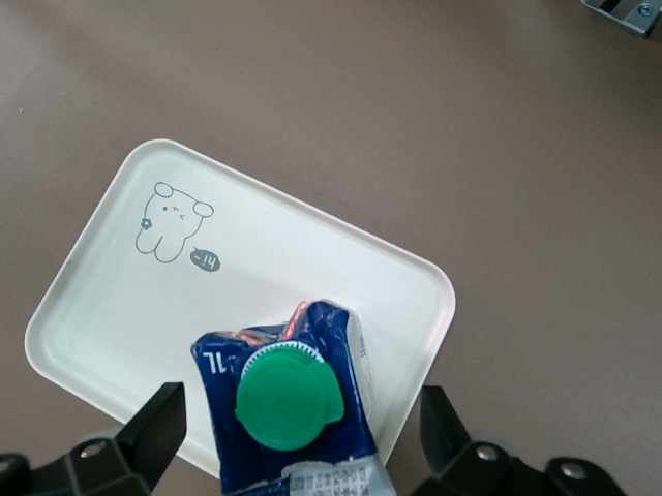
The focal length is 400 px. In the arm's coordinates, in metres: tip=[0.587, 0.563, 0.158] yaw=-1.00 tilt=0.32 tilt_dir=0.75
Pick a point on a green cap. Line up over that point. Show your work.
Green cap: pixel (288, 393)
Going straight down, the gripper lands at: (307, 395)
Error right in the image ≈ -0.001 m
Error up in the image ≈ 0.006 m
Image right, in the arm's axes = (cos(yaw), sin(yaw)) = (cos(-1.00), sin(-1.00)) = (0.540, -0.841)
Image up, in the arm's axes = (-sin(yaw), cos(yaw)) = (0.841, 0.540)
Move = error right · image right + error up · image up = -0.001 · (0.540, -0.841) + 0.006 · (0.841, 0.540) = (0.005, 0.004) m
Goal = tip + move = (0.587, 0.563) + (0.005, 0.004) = (0.592, 0.567) m
Length of the move = √(0.005² + 0.004²) = 0.006 m
Already lined up (within 0.02 m)? 0.006 < 0.02, so yes
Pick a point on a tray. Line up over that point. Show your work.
Tray: pixel (191, 248)
Going straight down, the gripper lands at: (307, 395)
Error right in the image ≈ -0.119 m
Error up in the image ≈ 0.096 m
Image right, in the arm's axes = (cos(yaw), sin(yaw)) = (cos(-1.00), sin(-1.00)) = (0.540, -0.841)
Image up, in the arm's axes = (-sin(yaw), cos(yaw)) = (0.841, 0.540)
Move = error right · image right + error up · image up = -0.119 · (0.540, -0.841) + 0.096 · (0.841, 0.540) = (0.016, 0.152) m
Goal = tip + move = (0.587, 0.563) + (0.016, 0.152) = (0.603, 0.715) m
Length of the move = √(0.016² + 0.152²) = 0.153 m
Already lined up (within 0.02 m)? 0.153 ≥ 0.02, so no
